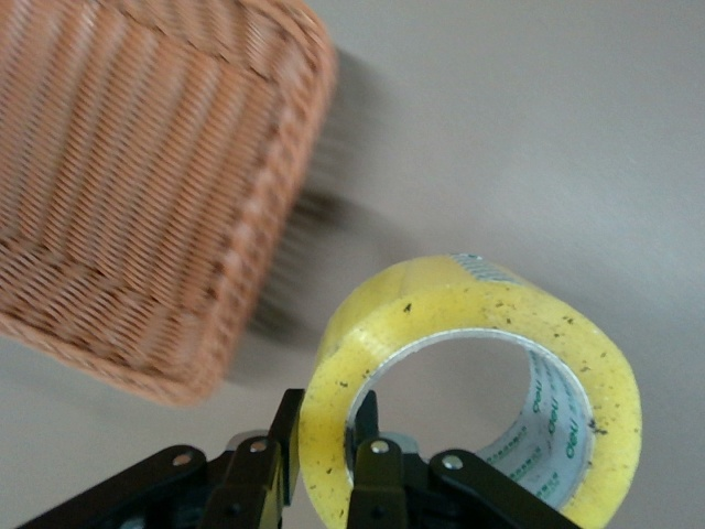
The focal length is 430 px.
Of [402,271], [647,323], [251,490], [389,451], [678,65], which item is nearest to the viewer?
[251,490]

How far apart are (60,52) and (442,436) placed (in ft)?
1.238

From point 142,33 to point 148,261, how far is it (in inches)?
5.90

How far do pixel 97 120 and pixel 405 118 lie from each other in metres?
0.207

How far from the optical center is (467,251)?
29.1 cm

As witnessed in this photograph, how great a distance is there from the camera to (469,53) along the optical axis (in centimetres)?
26.2

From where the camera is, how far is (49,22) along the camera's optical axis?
27.3 cm

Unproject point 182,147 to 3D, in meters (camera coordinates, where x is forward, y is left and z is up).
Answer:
(0.284, 0.116, 0.082)

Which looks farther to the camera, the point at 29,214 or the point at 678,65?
the point at 29,214

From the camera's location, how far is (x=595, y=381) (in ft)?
0.422

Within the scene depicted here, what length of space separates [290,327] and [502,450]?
0.176 m

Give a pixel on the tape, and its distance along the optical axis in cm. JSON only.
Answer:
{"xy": [462, 293], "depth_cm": 12.2}

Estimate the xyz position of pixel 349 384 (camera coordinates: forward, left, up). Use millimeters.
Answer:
(128, 2, -34)

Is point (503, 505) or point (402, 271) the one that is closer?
point (503, 505)

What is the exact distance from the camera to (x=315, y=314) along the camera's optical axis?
1.008 feet

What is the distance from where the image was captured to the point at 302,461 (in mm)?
133

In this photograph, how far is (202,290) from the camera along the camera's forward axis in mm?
306

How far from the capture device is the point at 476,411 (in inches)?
12.52
